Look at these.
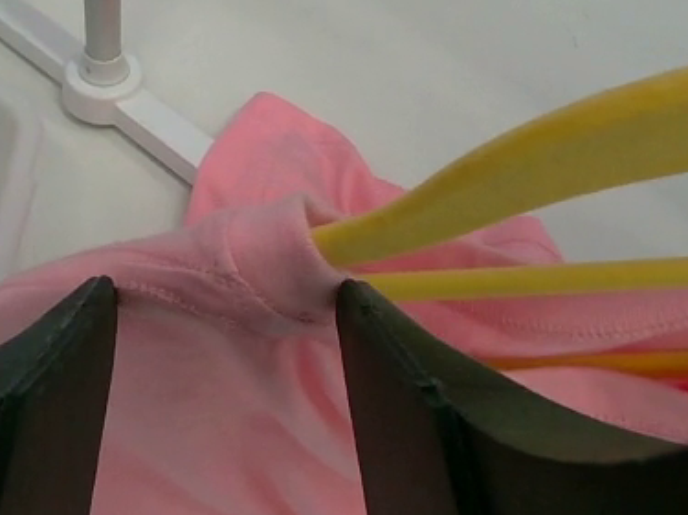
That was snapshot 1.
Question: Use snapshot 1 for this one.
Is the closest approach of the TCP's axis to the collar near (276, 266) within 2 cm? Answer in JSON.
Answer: {"value": true}

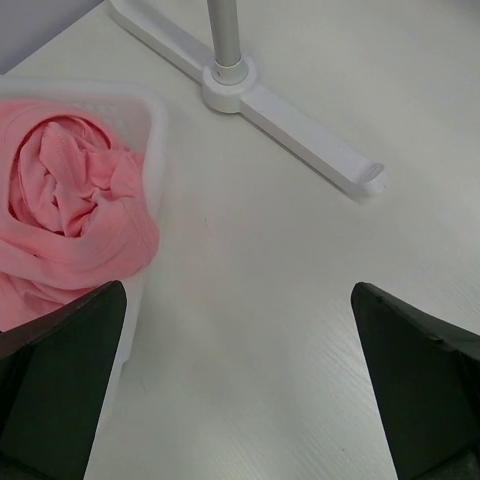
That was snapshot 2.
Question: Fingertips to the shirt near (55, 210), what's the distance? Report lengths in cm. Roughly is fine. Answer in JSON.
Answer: {"value_cm": 15}

